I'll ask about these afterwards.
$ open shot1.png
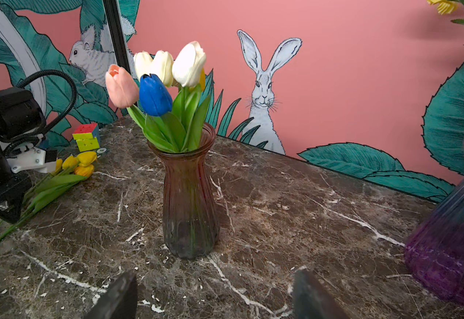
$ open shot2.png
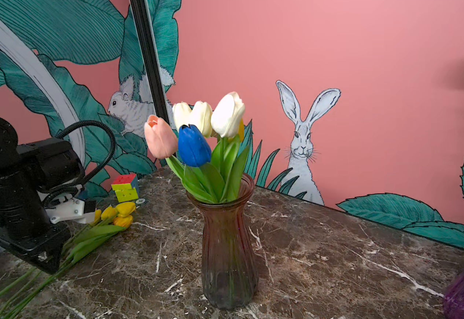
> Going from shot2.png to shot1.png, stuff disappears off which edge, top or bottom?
Top.
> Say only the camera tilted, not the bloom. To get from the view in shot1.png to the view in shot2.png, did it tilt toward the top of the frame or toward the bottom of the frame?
Toward the top of the frame.
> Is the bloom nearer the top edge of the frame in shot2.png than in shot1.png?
No.
